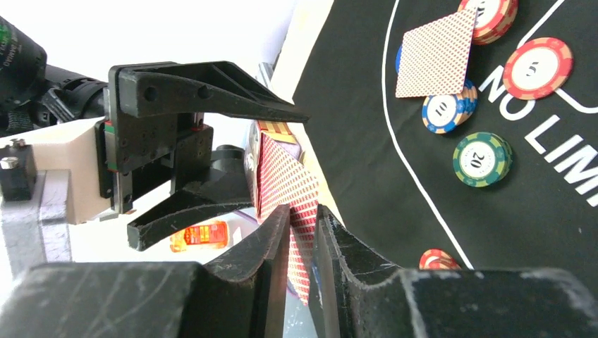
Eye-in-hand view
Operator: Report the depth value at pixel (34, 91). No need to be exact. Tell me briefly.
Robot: Pixel (34, 91) sits about 0.19 m away.
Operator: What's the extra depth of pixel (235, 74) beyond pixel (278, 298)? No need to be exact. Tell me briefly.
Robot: 0.13 m.
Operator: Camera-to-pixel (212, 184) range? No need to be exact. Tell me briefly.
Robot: I'd say 0.24 m.
